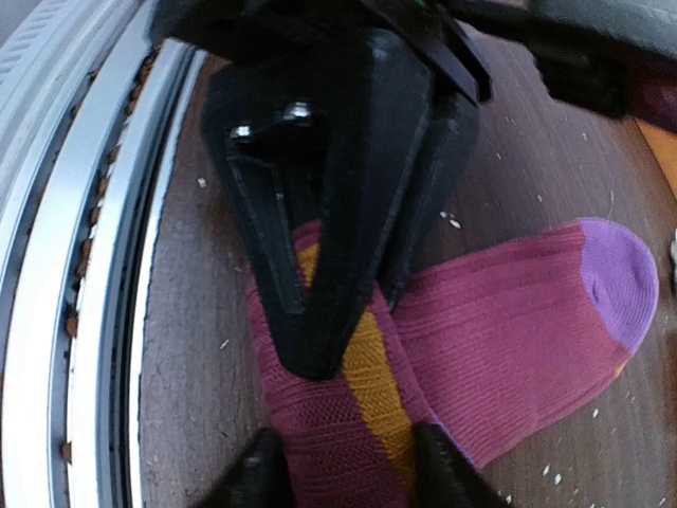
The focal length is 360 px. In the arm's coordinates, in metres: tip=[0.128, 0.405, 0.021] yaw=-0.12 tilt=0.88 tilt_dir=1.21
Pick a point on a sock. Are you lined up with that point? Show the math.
Sock: pixel (508, 307)
Going straight down, the gripper lands at: (349, 444)
Offset right in the image ≈ 0.069 m
Offset up in the image ≈ 0.046 m
Image right, in the arm's axes = (cos(yaw), sin(yaw)) = (cos(-0.12), sin(-0.12)) = (0.993, -0.120)
Image up, in the arm's axes = (-sin(yaw), cos(yaw)) = (0.120, 0.993)
Move = offset right × image right + offset up × image up = 0.069 × (0.993, -0.120) + 0.046 × (0.120, 0.993) = (0.074, 0.037) m
Target = tip + move = (0.128, 0.405) + (0.074, 0.037) = (0.202, 0.442) m
Length of the move = √(0.074² + 0.037²) = 0.083 m
Lined up (within 0.02 m)? 0.083 ≥ 0.02, so no
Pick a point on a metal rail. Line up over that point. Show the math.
Metal rail: pixel (95, 265)
Going straight down, the gripper lands at: (349, 444)
Offset right in the image ≈ -0.087 m
Offset up in the image ≈ 0.052 m
Image right, in the arm's axes = (cos(yaw), sin(yaw)) = (cos(-0.12), sin(-0.12)) = (0.993, -0.120)
Image up, in the arm's axes = (-sin(yaw), cos(yaw)) = (0.120, 0.993)
Move = offset right × image right + offset up × image up = -0.087 × (0.993, -0.120) + 0.052 × (0.120, 0.993) = (-0.080, 0.062) m
Target = tip + move = (0.128, 0.405) + (-0.080, 0.062) = (0.048, 0.467) m
Length of the move = √((-0.080)² + 0.062²) = 0.101 m
Lined up before moving (within 0.02 m)? 0.101 ≥ 0.02, so no
